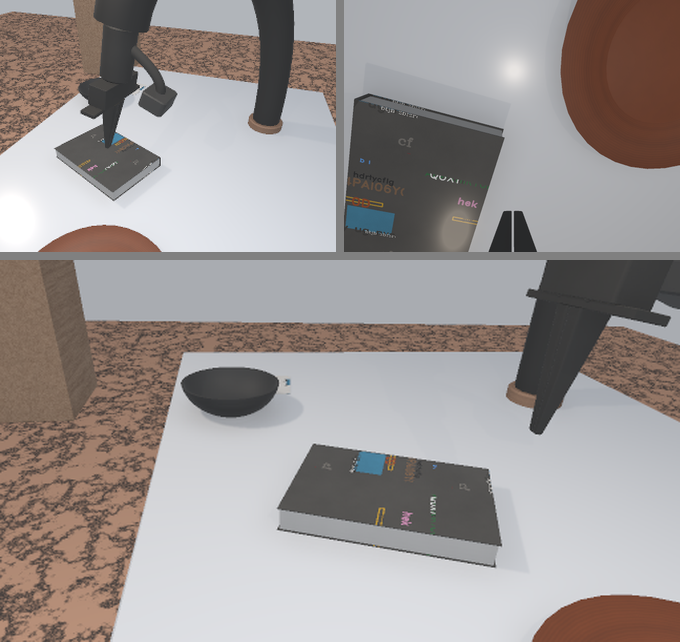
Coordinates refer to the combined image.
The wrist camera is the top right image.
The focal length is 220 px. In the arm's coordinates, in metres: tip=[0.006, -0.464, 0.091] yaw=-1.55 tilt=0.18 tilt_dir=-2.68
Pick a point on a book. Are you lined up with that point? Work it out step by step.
Book: at (415, 178)
Going straight down, the gripper lands at: (503, 128)
Offset right in the picture ≈ -0.090 m
Offset up in the picture ≈ -0.043 m
Picture right, in the arm's axes = (cos(yaw), sin(yaw)) = (cos(-1.55), sin(-1.55)) = (0.021, -1.000)
Picture up, in the arm's axes = (-sin(yaw), cos(yaw)) = (1.000, 0.021)
Move = offset right × picture right + offset up × picture up = -0.090 × (0.021, -1.000) + (-0.043) × (1.000, 0.021) = (-0.045, 0.089) m
Goal = tip + move = (0.006, -0.464) + (-0.045, 0.089) = (-0.039, -0.375) m
Distance to move = √((-0.045)² + 0.089²) = 0.100 m
Lined up (within 0.02 m)? 0.100 ≥ 0.02, so no
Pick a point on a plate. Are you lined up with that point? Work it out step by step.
Plate: at (625, 79)
Going straight down, the gripper lands at: (503, 128)
Offset right in the picture ≈ 0.124 m
Offset up in the picture ≈ 0.050 m
Picture right, in the arm's axes = (cos(yaw), sin(yaw)) = (cos(-1.55), sin(-1.55)) = (0.021, -1.000)
Picture up, in the arm's axes = (-sin(yaw), cos(yaw)) = (1.000, 0.021)
Move = offset right × picture right + offset up × picture up = 0.124 × (0.021, -1.000) + 0.050 × (1.000, 0.021) = (0.053, -0.123) m
Goal = tip + move = (0.006, -0.464) + (0.053, -0.123) = (0.059, -0.587) m
Distance to move = √(0.053² + (-0.123)²) = 0.134 m
Lined up (within 0.02 m)? 0.134 ≥ 0.02, so no
